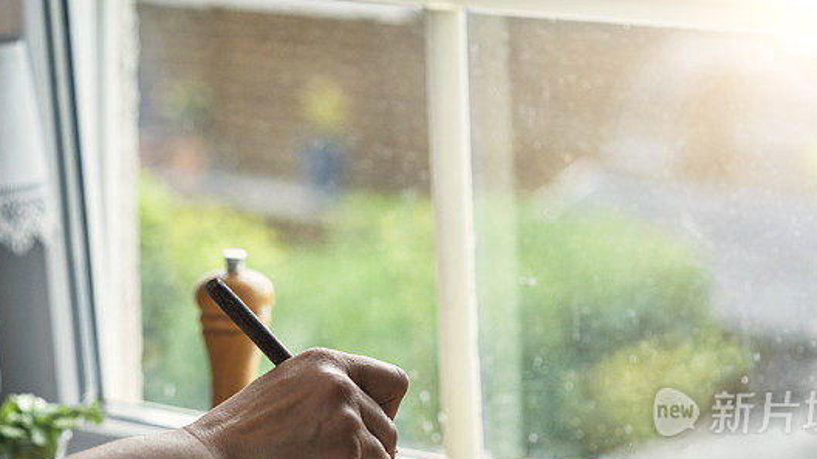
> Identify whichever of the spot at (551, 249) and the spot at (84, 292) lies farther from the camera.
the spot at (84, 292)
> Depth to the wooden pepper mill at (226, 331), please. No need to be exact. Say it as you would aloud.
one hundred seventy-four centimetres
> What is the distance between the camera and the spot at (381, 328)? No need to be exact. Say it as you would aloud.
one hundred ninety-five centimetres
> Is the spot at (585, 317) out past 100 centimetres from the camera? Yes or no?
yes
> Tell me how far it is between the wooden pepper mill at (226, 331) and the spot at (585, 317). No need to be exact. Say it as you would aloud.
twenty-eight centimetres
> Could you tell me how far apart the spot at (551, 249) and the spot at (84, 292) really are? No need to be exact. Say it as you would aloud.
fifty-nine centimetres
